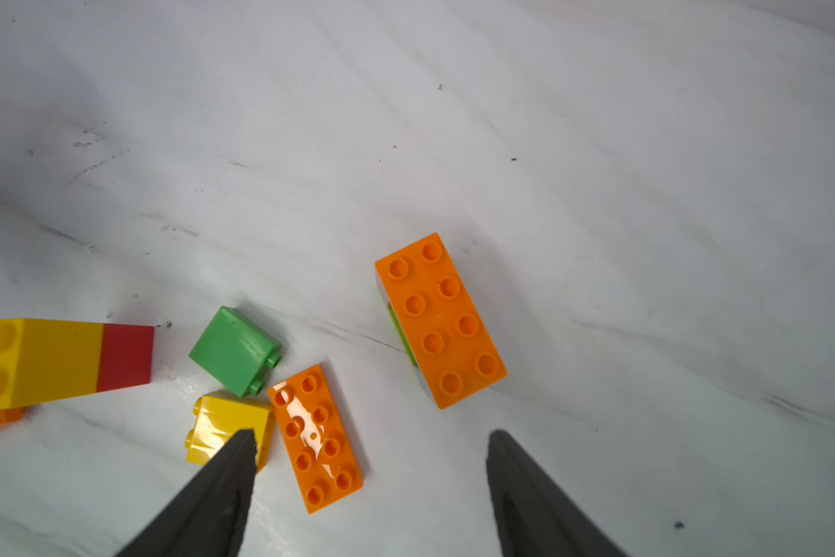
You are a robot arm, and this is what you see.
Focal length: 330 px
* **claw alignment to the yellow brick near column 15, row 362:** left by 5.4 inches, up by 0.0 inches
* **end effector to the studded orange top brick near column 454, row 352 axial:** 1.8 inches
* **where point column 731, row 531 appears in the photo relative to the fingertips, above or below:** below
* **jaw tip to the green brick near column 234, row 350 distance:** 4.5 inches
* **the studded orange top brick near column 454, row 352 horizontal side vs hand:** right
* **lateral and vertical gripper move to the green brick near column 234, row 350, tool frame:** left by 3.0 inches, down by 1.2 inches
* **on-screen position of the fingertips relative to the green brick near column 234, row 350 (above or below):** below
